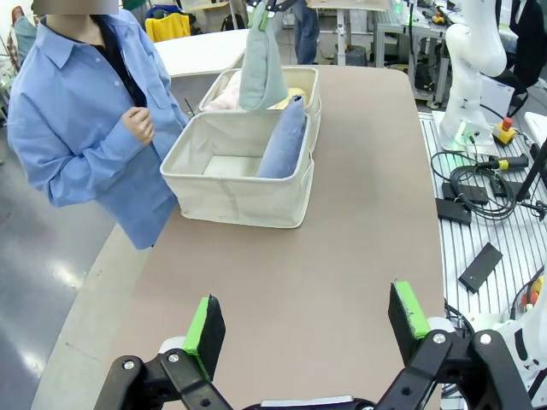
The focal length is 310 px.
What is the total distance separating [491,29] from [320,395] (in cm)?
96.3

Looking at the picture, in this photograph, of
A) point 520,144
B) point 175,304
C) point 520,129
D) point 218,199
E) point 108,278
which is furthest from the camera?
point 520,129

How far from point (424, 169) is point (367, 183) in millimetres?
160

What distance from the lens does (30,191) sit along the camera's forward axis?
7.640 feet

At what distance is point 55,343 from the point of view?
1.362 metres

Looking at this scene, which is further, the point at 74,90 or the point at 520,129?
the point at 520,129

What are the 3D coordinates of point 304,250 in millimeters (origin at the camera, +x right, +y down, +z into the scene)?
(62, 81, 596)

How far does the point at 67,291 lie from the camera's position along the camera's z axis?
1.600m

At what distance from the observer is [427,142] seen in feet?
3.200

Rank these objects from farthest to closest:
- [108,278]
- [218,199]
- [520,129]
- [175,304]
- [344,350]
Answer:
[520,129] → [108,278] → [218,199] → [175,304] → [344,350]

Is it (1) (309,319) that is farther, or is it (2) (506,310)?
(2) (506,310)

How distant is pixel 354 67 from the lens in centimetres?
107.3

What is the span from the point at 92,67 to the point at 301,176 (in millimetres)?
531

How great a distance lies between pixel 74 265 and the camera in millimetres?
1729

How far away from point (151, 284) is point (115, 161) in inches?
11.42

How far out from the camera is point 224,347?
48.9cm

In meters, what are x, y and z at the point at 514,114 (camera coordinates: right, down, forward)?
(2.031, -0.800, 1.945)

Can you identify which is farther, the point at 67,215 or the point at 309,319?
the point at 67,215

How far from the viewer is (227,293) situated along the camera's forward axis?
0.554 meters

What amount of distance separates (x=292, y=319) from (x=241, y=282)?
0.122m

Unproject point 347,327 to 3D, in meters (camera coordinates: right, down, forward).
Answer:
(0.126, 0.201, 0.488)

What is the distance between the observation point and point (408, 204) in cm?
63.4

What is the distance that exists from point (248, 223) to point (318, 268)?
17.7 centimetres
